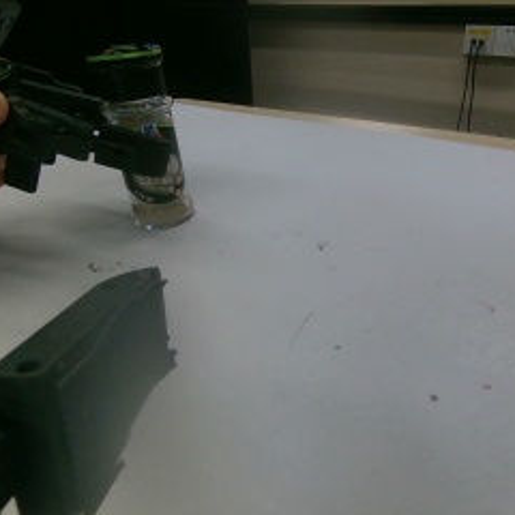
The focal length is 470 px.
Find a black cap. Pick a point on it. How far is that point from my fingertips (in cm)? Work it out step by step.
Where the fingertips would meet: at (364, 284), depth ≈ 11.2 cm
Black cap: at (125, 69), depth ≈ 25.8 cm
Ahead = object depth − fingertip depth = 25.8 − 11.2 = 14.6 cm
Right of the fingertips ≈ -12.1 cm
Down from the fingertips ≈ -11.1 cm
Distance = √(ahead² + right² + down²) = √(14.6² + (-12.1)² + (-11.1)²) = 22.0 cm
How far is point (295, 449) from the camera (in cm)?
16.0
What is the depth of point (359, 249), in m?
0.274
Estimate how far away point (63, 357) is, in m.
0.062
